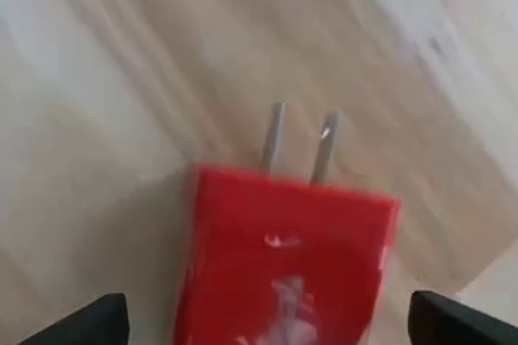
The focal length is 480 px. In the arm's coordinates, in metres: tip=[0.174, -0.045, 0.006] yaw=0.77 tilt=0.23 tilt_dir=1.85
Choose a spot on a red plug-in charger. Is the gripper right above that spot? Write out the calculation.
Red plug-in charger: at (282, 310)
Where the gripper would land: (279, 309)
Error right in the picture ~ 0.000 m
Error up in the picture ~ 0.001 m
Picture right, in the arm's axes = (cos(yaw), sin(yaw)) = (cos(0.77), sin(0.77)) = (0.718, 0.696)
Picture up, in the arm's axes = (-sin(yaw), cos(yaw)) = (-0.696, 0.718)
Move = error right * picture right + error up * picture up = 0.000 * (0.718, 0.696) + 0.001 * (-0.696, 0.718) = (-0.001, 0.001) m
Target = tip + move = (0.174, -0.045) + (-0.001, 0.001) = (0.173, -0.044) m
Distance to move = sqrt((-0.001)**2 + 0.001**2) = 0.001 m
Lined up (within 0.02 m)? 0.001 < 0.02, so yes
